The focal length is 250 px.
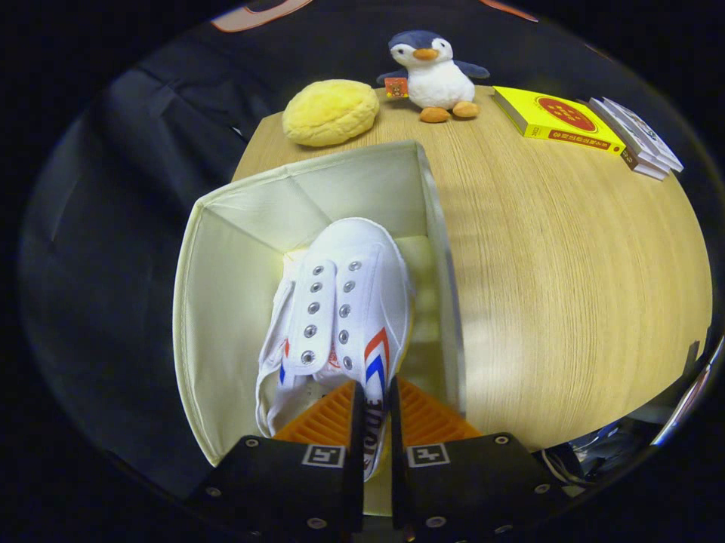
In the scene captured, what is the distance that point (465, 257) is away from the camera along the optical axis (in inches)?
10.99

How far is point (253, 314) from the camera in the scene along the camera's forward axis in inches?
9.77

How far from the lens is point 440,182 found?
1.028 ft

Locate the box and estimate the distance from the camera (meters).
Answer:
(201, 302), 0.183 meters

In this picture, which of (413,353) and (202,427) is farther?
(413,353)

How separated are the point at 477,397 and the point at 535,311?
0.14 meters

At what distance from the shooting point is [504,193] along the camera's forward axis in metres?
0.28

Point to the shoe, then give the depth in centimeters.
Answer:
[344, 302], 15.2 centimeters

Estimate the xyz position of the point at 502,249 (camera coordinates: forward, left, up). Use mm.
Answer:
(269, -171, 33)

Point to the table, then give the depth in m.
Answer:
(565, 302), 0.228 m

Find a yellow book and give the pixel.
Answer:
(552, 120)

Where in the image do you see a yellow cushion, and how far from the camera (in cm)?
(330, 112), 29.2 cm

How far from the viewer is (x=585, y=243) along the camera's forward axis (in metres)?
0.23

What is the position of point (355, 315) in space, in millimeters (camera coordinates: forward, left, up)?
(145, 4, -30)

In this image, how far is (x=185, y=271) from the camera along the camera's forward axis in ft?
0.57

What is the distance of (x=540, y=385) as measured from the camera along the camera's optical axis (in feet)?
0.69

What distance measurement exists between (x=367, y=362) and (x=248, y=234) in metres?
0.20

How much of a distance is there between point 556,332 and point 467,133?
0.37 metres

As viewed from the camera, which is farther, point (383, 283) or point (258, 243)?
point (258, 243)

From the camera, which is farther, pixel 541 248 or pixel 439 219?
pixel 541 248

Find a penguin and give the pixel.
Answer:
(434,75)

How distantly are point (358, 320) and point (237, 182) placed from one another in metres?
0.16

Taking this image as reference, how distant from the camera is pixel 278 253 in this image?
0.31 metres
